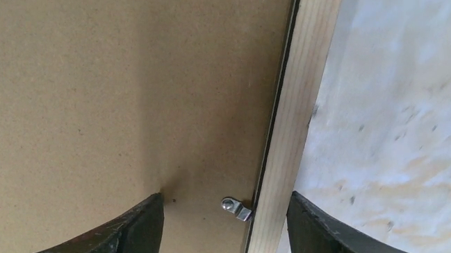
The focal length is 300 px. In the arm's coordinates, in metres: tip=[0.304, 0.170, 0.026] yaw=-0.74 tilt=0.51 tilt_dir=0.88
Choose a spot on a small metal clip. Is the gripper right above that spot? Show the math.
Small metal clip: at (232, 206)
Where the gripper would land: (223, 195)
Error right in the picture: about 0.004 m
Error up in the picture: about -0.006 m
Picture right, in the arm's axes = (cos(yaw), sin(yaw)) = (cos(-0.74), sin(-0.74)) = (0.738, -0.674)
Picture up, in the arm's axes = (-sin(yaw), cos(yaw)) = (0.674, 0.738)
Move = error right * picture right + error up * picture up = 0.004 * (0.738, -0.674) + (-0.006) * (0.674, 0.738) = (-0.001, -0.007) m
Goal = tip + move = (0.304, 0.170) + (-0.001, -0.007) = (0.303, 0.163) m
Distance to move = sqrt((-0.001)^2 + (-0.007)^2) = 0.007 m
Lined up (within 0.02 m)? 0.007 < 0.02, so yes
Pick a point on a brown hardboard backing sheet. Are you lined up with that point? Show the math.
Brown hardboard backing sheet: at (105, 84)
Where the gripper would land: (223, 195)
Error right in the picture: about -0.051 m
Error up in the picture: about 0.055 m
Picture right, in the arm's axes = (cos(yaw), sin(yaw)) = (cos(-0.74), sin(-0.74)) = (0.738, -0.674)
Picture up, in the arm's axes = (-sin(yaw), cos(yaw)) = (0.674, 0.738)
Move = error right * picture right + error up * picture up = -0.051 * (0.738, -0.674) + 0.055 * (0.674, 0.738) = (-0.001, 0.075) m
Goal = tip + move = (0.304, 0.170) + (-0.001, 0.075) = (0.303, 0.245) m
Distance to move = sqrt((-0.001)^2 + 0.075^2) = 0.075 m
Lined up (within 0.02 m)? 0.075 >= 0.02, so no
